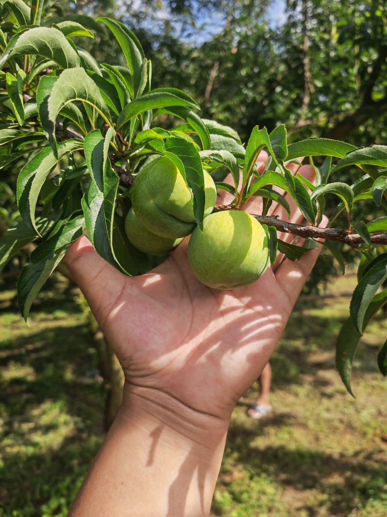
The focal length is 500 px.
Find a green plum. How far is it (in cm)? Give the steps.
Pixel: (168, 199)
Endpoints: (139, 176), (195, 223)
Span in the image = sqrt((195 - 139)**2 + (223 - 176)**2) = 73 px
Physical span ~ 4.3 cm
Depth = focal length * physical span / span in the image = 500 * 4.3 / 73 = 29.5 cm
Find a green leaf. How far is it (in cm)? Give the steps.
Pixel: (100, 195)
Endpoints: (97, 130), (107, 261)
Span in the image = sqrt((107 - 97)**2 + (261 - 130)**2) = 131 px
Physical span ~ 6.7 cm
Depth = focal length * physical span / span in the image = 500 * 6.7 / 131 = 25.6 cm
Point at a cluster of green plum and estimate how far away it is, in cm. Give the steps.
Pixel: (175, 222)
Endpoints: (133, 186), (263, 272)
Span in the image = sqrt((263 - 133)**2 + (272 - 186)**2) = 156 px
Physical span ~ 9.2 cm
Depth = focal length * physical span / span in the image = 500 * 9.2 / 156 = 29.5 cm
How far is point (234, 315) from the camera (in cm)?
38.5
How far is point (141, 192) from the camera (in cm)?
28.6
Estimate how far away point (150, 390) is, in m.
0.36
